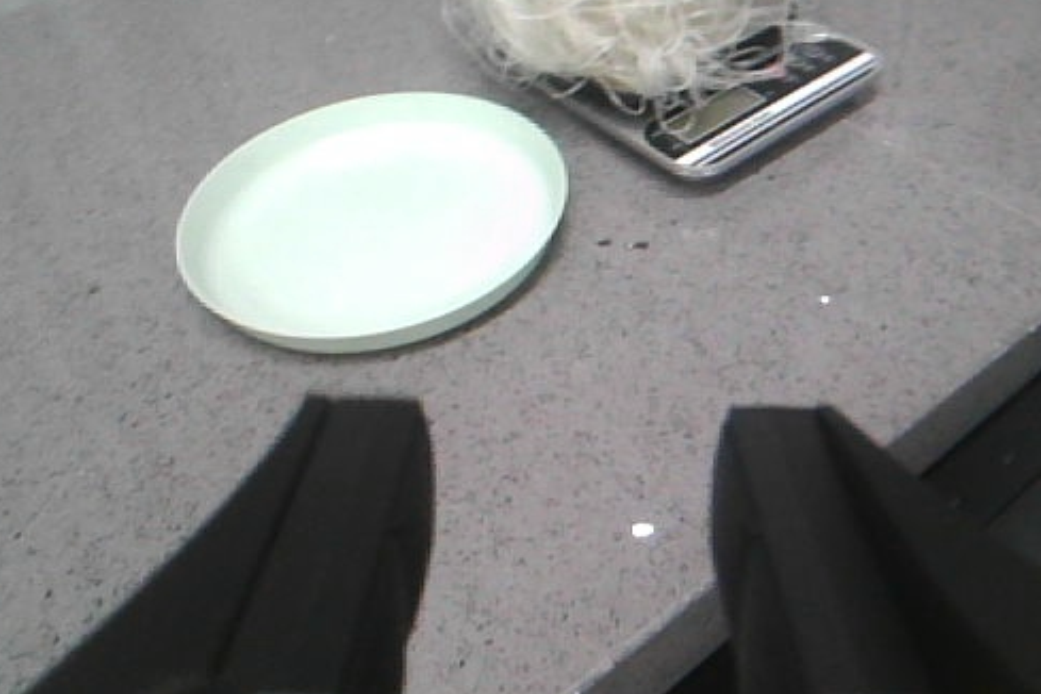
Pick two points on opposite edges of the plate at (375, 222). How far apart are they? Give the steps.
Physical size ≈ 17.9 cm
Opposite edges: (177, 262), (565, 184)
Apparent size = sqrt((565 - 177)^2 + (262 - 184)^2) = 396 px
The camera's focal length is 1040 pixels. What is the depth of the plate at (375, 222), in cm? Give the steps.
Depth = focal length * physical size / apparent size = 1040 * 17.9 / 396 = 47.0 cm
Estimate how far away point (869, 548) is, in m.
0.091
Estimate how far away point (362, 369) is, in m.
0.436
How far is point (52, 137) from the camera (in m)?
0.599
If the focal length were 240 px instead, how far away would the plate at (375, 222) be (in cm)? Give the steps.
Depth = focal length * physical size / apparent size = 240 * 17.9 / 396 = 10.8 cm
